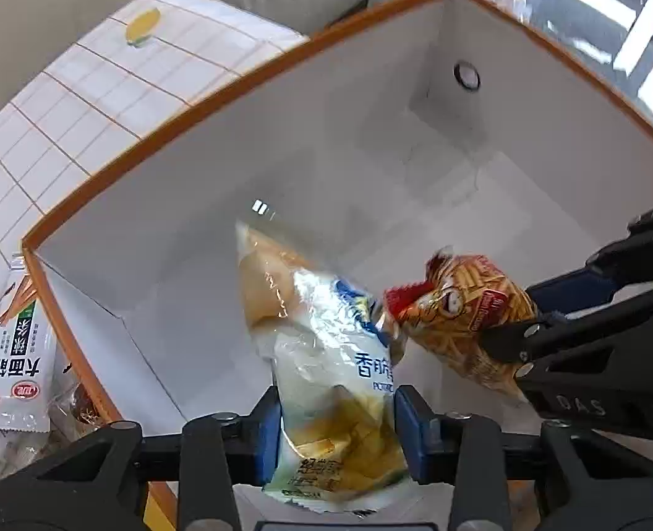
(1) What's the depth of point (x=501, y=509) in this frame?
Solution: approximately 6.2 centimeters
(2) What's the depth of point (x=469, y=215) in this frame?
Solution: approximately 30.6 centimeters
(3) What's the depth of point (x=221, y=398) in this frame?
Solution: approximately 26.1 centimeters
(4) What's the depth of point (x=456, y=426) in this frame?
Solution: approximately 9.9 centimeters
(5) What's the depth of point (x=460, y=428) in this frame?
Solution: approximately 9.8 centimeters
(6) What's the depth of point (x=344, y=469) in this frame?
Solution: approximately 13.3 centimeters
